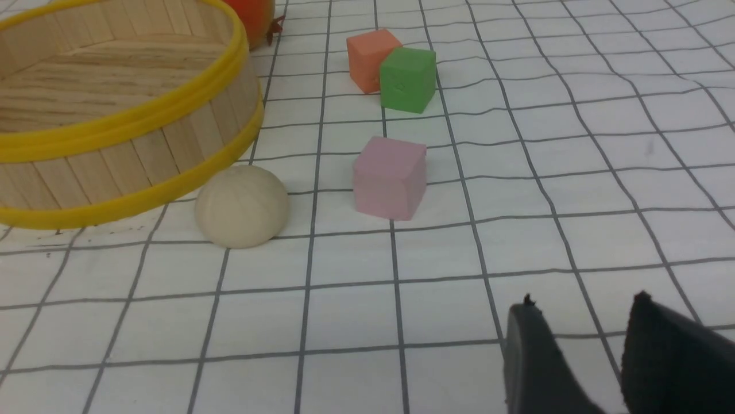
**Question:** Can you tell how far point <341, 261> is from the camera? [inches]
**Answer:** Around 11.3 in

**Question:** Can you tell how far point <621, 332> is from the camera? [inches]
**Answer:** Around 9.5 in

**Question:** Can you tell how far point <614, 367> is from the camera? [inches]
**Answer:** Around 9.0 in

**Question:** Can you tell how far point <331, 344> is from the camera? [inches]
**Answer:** Around 9.8 in

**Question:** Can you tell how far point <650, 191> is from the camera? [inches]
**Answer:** Around 12.1 in

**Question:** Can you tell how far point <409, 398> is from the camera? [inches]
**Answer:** Around 8.9 in

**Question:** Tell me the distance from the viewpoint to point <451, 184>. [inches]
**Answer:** Around 13.0 in

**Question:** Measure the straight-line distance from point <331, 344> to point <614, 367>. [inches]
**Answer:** Around 5.0 in

